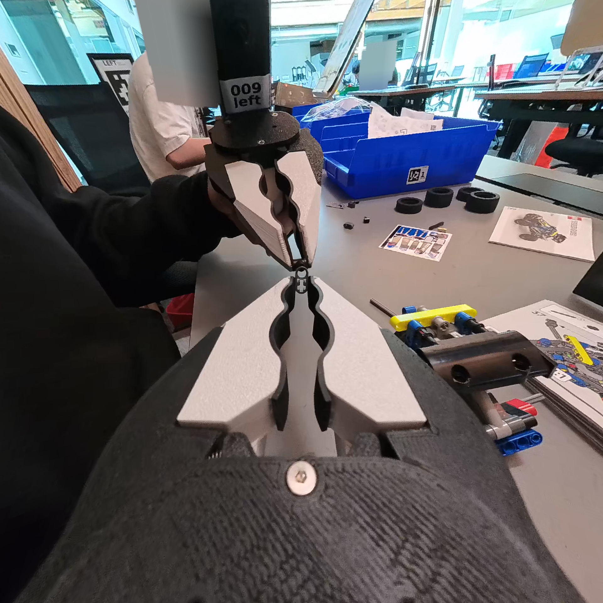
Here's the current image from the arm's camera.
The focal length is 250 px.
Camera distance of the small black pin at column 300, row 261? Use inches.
about 6.2 in
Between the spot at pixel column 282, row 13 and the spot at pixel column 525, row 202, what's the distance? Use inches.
about 239.1 in
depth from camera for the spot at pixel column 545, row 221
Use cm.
about 36.6 cm
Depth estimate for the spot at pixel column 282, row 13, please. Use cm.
about 425.0 cm
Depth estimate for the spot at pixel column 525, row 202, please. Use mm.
about 433 mm
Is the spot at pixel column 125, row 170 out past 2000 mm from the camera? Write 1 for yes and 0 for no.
0
